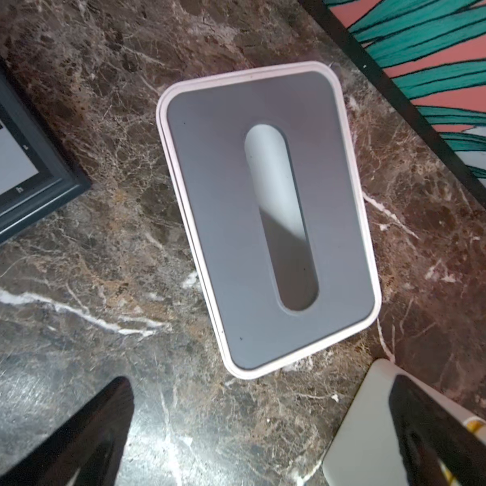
**how much sideways and how much vertical for the gripper to target the grey-lidded box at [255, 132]
Give it in centimeters. No need to be exact. Write numbers in words.**
Left by zero centimetres, up by six centimetres

**The grey-lidded box — how far ahead of the fingertips along the approach axis (centimeters)? No need to be exact. Write numbers in words.**
Thirteen centimetres

